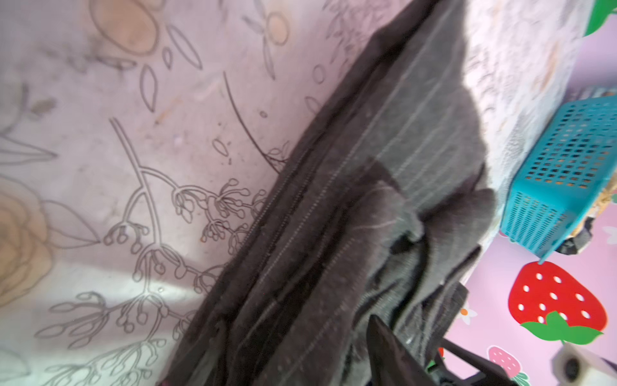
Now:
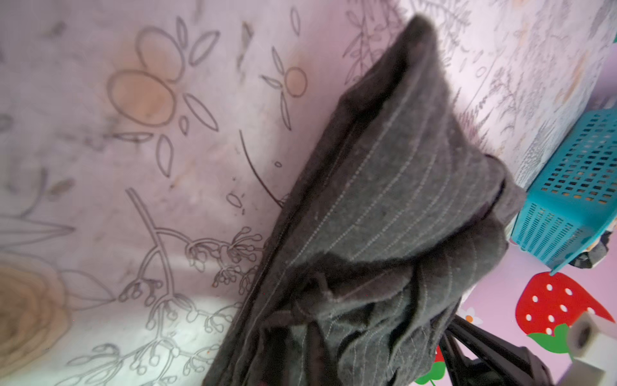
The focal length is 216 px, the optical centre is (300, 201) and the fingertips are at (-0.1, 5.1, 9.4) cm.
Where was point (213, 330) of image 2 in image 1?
[203, 291]
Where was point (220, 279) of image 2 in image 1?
[208, 233]
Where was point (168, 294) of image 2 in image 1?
[155, 244]
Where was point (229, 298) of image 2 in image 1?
[219, 257]
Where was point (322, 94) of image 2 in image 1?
[304, 45]
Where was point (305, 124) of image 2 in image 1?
[288, 74]
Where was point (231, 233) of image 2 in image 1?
[218, 183]
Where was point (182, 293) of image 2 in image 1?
[169, 244]
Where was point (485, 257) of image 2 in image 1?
[482, 216]
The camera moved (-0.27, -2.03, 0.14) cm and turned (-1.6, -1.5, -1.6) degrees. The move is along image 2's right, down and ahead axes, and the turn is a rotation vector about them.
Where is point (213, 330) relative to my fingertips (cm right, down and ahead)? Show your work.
Match in image 1: (203, 291)
Lens distortion: small
With the camera's turn undone = (203, 291) rotated by (1.6, 1.5, 1.6) degrees = (208, 280)
Parallax in y = 280 − 330 = -50 px
Pixels from centre = 280 − 201 = 79 px
Depth = (focal length × move down − pixels from centre × move ahead) / parallax = (216 × (-2.03) − 79 × 0.14) / (-50) = (-438.48 − 11.06) / (-50) = -449.54 / (-50) = 9.0 cm
Right of the camera ≈ -3.6 cm
Down from the camera ≈ 5.0 cm
From the fingertips = (right, down, depth) − fingertips = (-3.6, 5.0, 9.0) − (-0.1, 5.1, 9.4) = (-3.5, -0.1, -0.4) cm
Is that point where the fingertips would close? maybe
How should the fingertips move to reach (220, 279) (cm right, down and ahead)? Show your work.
Match in image 1: (208, 233)
Lens distortion: small
With the camera's turn undone = (208, 233) rotated by (1.6, 1.5, 1.6) degrees = (214, 224)
Parallax in y = 224 − 279 = -55 px
Pixels from centre = 224 − 201 = 23 px
Depth = (focal length × move down − pixels from centre × move ahead) / parallax = (216 × (-2.03) − 23 × 0.14) / (-55) = (-438.48 − 3.22) / (-55) = -441.7 / (-55) = 8.0 cm
Right of the camera ≈ -3.0 cm
Down from the camera ≈ 2.7 cm
From the fingertips = (right, down, depth) − fingertips = (-3.0, 2.7, 8.0) − (-0.1, 5.1, 9.4) = (-2.9, -2.4, -1.4) cm
Is that point where the fingertips would close? no
